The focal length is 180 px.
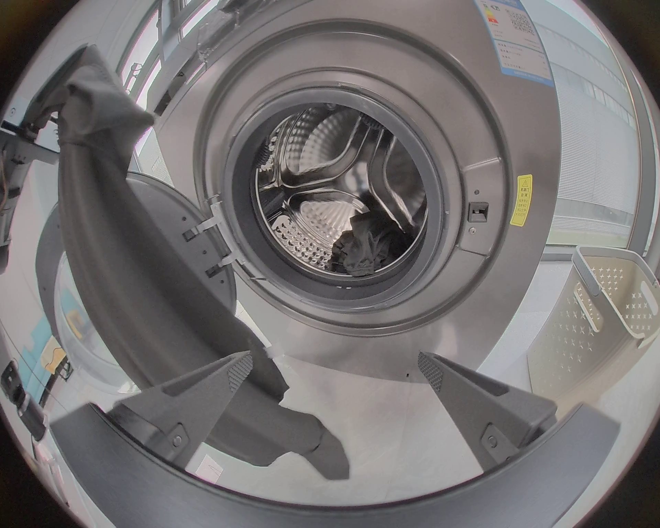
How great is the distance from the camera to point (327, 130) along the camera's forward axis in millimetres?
409

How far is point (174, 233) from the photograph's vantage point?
23.2 centimetres

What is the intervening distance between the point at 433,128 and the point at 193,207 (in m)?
0.354

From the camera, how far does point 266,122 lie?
0.560 feet

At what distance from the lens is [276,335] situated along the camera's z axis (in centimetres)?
48.3

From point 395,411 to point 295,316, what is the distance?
1.187 feet

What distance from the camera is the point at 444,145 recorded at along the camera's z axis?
0.430 feet

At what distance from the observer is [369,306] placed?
0.919 ft

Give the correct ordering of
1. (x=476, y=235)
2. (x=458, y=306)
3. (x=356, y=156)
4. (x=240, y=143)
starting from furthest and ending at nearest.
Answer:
(x=356, y=156), (x=458, y=306), (x=240, y=143), (x=476, y=235)

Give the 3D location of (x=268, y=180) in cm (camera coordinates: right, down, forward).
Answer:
(-18.9, -25.5, 50.0)

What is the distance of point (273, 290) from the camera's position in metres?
0.355

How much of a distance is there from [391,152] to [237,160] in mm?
352

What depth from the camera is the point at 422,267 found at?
209 millimetres

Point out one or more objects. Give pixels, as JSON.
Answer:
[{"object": "washing machine", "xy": [495, 131]}]

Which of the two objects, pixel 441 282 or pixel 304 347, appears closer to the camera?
pixel 441 282

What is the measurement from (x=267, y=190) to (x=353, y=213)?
0.266 m

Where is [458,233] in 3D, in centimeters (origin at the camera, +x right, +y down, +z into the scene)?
(14.2, -3.3, 17.1)

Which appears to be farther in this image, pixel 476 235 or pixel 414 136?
pixel 476 235
